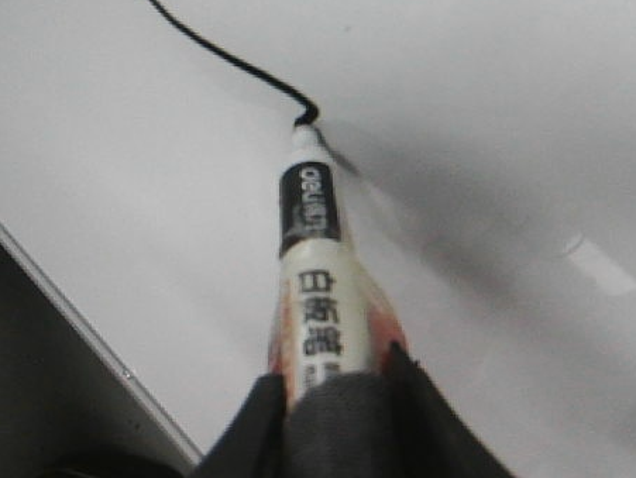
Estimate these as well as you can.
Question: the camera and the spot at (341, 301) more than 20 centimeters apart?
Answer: No

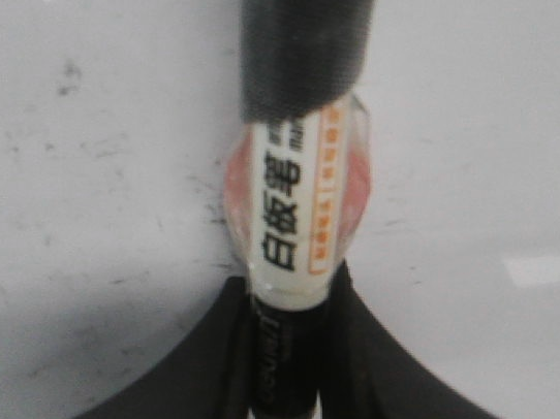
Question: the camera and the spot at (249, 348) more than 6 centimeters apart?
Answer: Yes

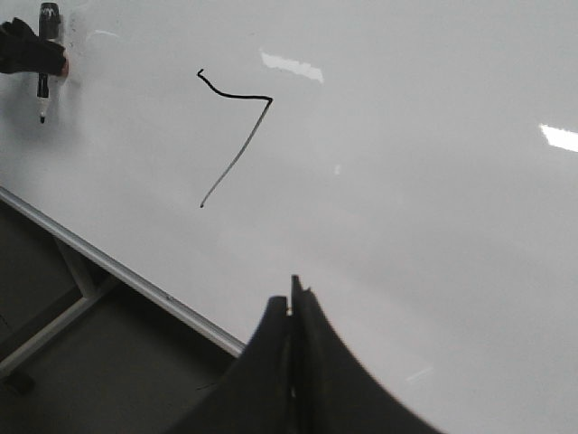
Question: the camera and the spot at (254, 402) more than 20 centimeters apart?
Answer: No

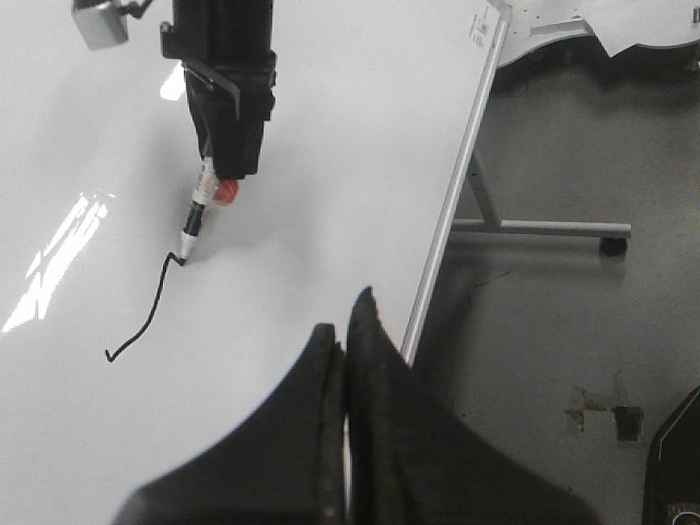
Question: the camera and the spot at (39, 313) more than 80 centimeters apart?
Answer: No

